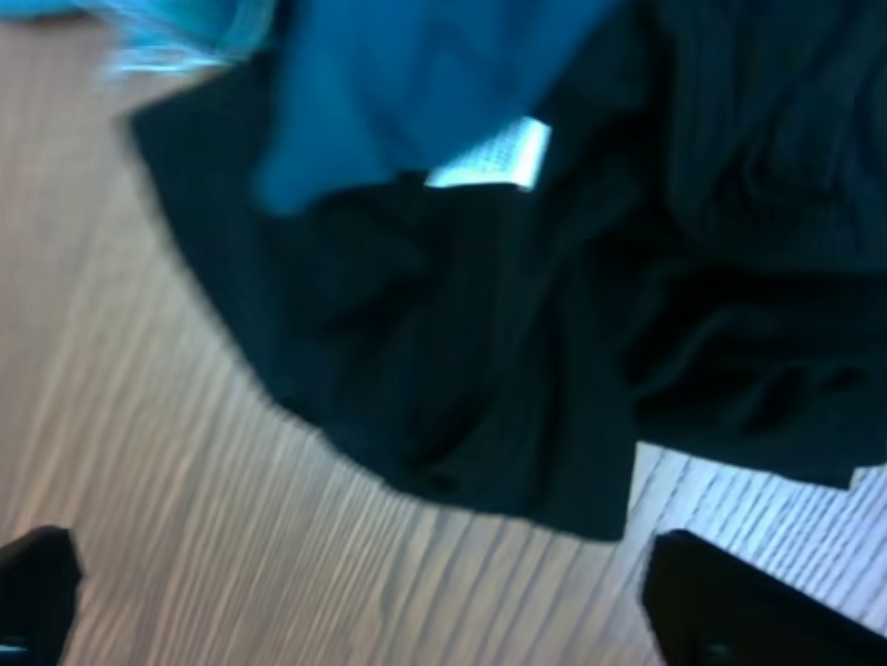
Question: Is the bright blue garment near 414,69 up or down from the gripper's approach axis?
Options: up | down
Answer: up

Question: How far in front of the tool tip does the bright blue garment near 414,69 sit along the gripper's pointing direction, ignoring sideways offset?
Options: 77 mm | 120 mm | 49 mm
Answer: 120 mm

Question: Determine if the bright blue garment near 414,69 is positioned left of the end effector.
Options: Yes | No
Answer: No

